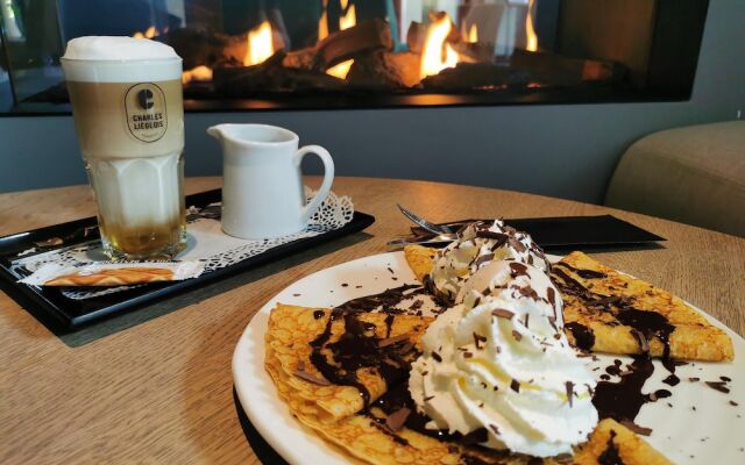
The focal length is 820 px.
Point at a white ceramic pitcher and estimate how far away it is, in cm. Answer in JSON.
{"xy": [265, 180], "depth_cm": 53.8}
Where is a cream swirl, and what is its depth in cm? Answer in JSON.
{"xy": [505, 365], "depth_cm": 35.6}
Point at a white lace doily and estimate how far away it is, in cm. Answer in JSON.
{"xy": [200, 242], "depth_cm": 54.0}
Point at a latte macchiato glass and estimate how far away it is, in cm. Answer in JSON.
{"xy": [132, 142], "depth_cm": 48.6}
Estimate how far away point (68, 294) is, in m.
0.45
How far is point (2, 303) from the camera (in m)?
0.45
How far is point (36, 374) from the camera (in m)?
0.40
